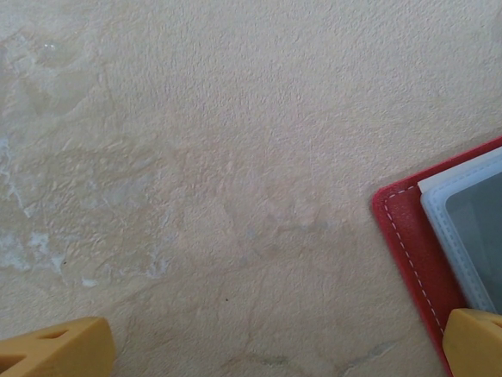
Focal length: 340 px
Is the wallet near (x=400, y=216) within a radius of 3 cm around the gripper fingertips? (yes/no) No
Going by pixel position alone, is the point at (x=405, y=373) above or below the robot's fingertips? Below
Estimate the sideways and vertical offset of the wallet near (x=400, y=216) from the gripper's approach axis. Right: 3.7 cm and up: 2.6 cm
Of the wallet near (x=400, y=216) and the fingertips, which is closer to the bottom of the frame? The fingertips
